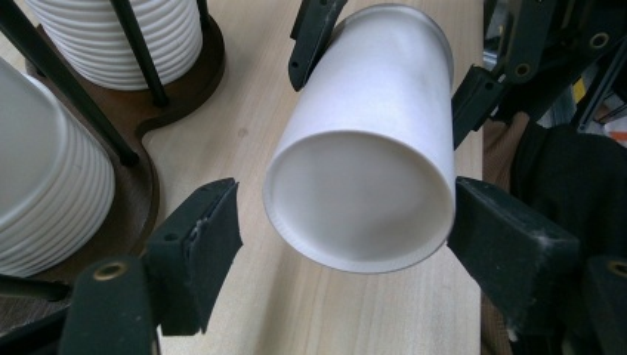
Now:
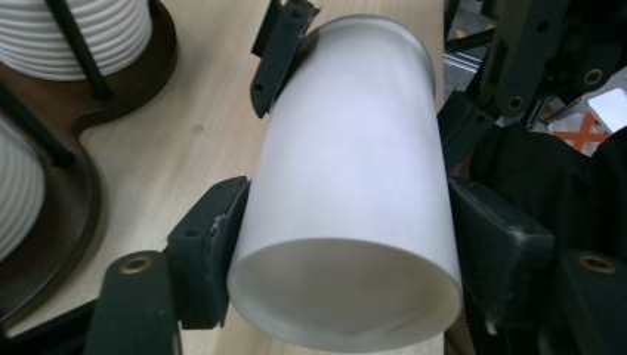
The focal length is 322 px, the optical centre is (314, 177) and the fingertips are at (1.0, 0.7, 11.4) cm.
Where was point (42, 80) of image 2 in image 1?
[112, 90]
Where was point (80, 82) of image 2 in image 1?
[143, 91]
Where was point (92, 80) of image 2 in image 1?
[153, 89]
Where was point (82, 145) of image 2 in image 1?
[144, 147]
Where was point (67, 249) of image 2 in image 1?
[133, 237]
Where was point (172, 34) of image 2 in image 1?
[220, 45]
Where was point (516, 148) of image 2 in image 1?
[561, 150]
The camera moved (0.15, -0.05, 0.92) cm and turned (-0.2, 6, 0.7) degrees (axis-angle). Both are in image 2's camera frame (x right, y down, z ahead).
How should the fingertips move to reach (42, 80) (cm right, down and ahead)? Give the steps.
In image 1: (112, 90)
Lens distortion: small
With the camera's turn undone = (112, 90) rotated by (0.2, -6, -0.7) degrees = (60, 85)
Disparity in x = 60 - 42 = 18 px
Pixels from centre = 60 - 314 = -254 px
Depth = (focal length · move right - pixels from centre · move ahead) / disparity = (322 · 0.15 - (-254) · 0.92) / 18 = (48.3 - (-233.68)) / 18 = 281.98 / 18 = 15.7 cm
Right of the camera ≈ -13.4 cm
Down from the camera ≈ -4.8 cm
From the fingertips = (right, down, depth) - fingertips = (-13.4, -4.8, 15.7) - (1.0, 0.7, 11.4) = (-14.4, -5.5, 4.3) cm
Would the fingertips close on that exact spot? no
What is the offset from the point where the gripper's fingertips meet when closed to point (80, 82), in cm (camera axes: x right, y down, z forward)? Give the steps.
In image 1: (143, 91)
Lens distortion: small
With the camera's turn undone = (143, 91) rotated by (0.2, -6, -0.7) degrees = (96, 87)
Disparity in x = 96 - 80 = 16 px
Pixels from centre = 96 - 314 = -218 px
Depth = (focal length · move right - pixels from centre · move ahead) / disparity = (322 · 0.15 - (-218) · 0.92) / 16 = (48.3 - (-200.56)) / 16 = 248.86 / 16 = 15.6 cm
Right of the camera = (x - centre x) · depth / focal length = (80 - 314) · 15.6 / 322 = -11.3 cm
Down from the camera = (y - centre y) · depth / focal length = (82 - 177) · 15.6 / 322 = -4.6 cm
From the fingertips = (right, down, depth) - fingertips = (-11.3, -4.6, 15.6) - (1.0, 0.7, 11.4) = (-12.3, -5.3, 4.2) cm
Would the fingertips close on that exact spot? no
